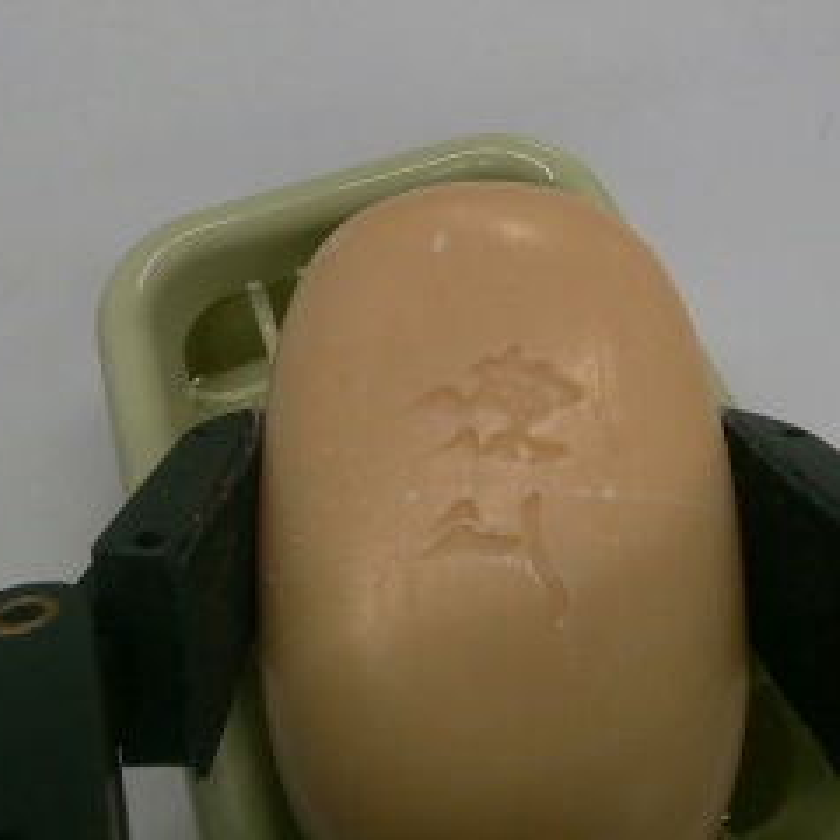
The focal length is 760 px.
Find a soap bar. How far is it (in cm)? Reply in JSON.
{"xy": [505, 656], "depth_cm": 7.3}
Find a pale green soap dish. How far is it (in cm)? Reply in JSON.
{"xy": [201, 288], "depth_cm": 12.5}
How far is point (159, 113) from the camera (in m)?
0.176
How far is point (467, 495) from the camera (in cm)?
7.7
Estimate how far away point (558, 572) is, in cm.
7.5
